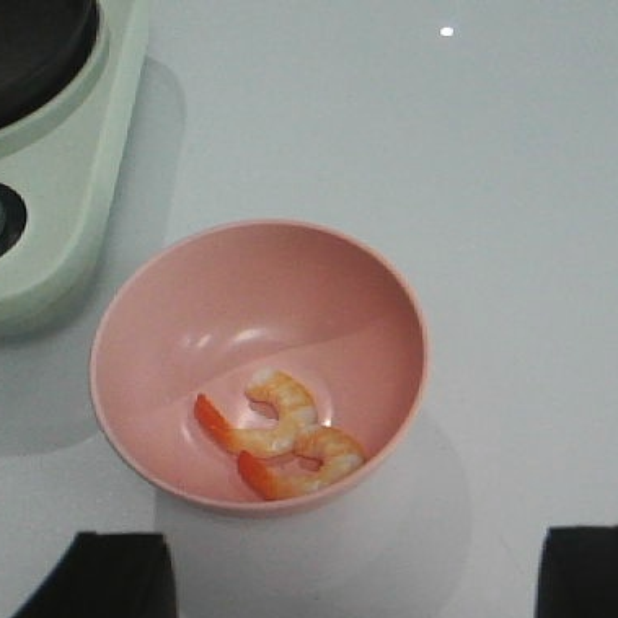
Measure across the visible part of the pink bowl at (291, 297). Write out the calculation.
Real size ≈ 13.0 cm
Edges: (191, 501), (327, 228)
Size in the image = √((327 − 191)² + (501 − 228)²) = 305 px
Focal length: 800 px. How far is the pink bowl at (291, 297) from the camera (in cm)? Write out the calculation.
Depth = focal length × real size ÷ size in the image = 800 × 13.0 ÷ 305 = 34.1 cm
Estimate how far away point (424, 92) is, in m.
0.475
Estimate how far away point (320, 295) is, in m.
0.367
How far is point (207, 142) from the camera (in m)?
0.458
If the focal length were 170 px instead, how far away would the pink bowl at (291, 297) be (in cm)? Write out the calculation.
Depth = focal length × real size ÷ size in the image = 170 × 13.0 ÷ 305 = 7.2 cm
